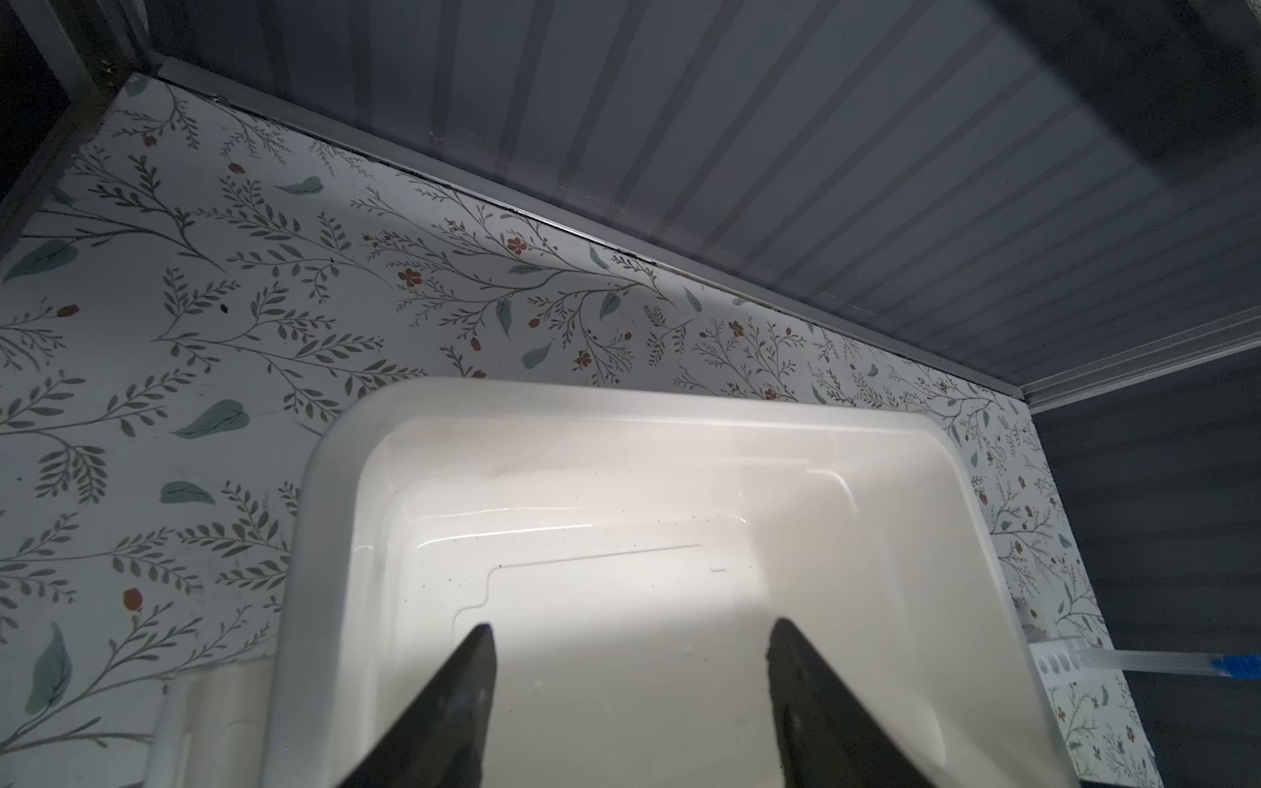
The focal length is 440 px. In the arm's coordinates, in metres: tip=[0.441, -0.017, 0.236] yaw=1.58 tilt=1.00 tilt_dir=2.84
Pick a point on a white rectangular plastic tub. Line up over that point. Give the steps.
White rectangular plastic tub: at (619, 523)
Spot straight below the gripper: (474, 638)
Error right in the image ≈ 0.096 m
Error up in the image ≈ 0.070 m
Image right, in the arm's axes = (cos(yaw), sin(yaw)) = (cos(1.58), sin(1.58)) = (-0.009, 1.000)
Image up, in the arm's axes = (-sin(yaw), cos(yaw)) = (-1.000, -0.009)
Move = error right × image right + error up × image up = 0.096 × (-0.009, 1.000) + 0.070 × (-1.000, -0.009) = (-0.071, 0.095) m
Goal = tip + move = (0.441, -0.017) + (-0.071, 0.095) = (0.370, 0.078) m
Length of the move = √((-0.071)² + 0.095²) = 0.119 m
Lined up before the move (within 0.02 m)? 0.119 ≥ 0.02, so no
